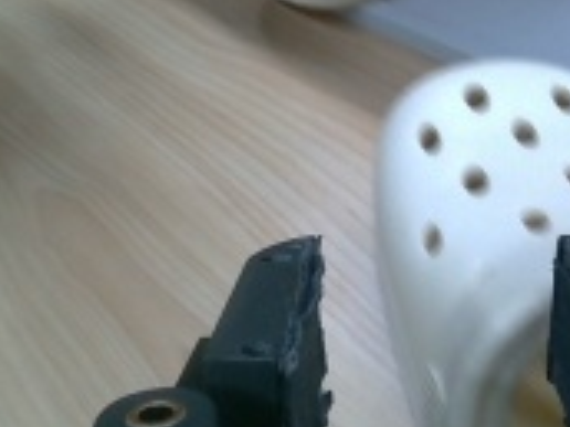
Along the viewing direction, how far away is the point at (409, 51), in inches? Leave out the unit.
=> 12.8
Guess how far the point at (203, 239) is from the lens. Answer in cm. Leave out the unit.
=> 29.2
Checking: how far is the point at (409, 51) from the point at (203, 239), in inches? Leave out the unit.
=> 5.0
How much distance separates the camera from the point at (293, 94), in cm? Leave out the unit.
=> 33.2
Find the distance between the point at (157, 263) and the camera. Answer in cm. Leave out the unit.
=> 29.2
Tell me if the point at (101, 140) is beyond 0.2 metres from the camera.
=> Yes
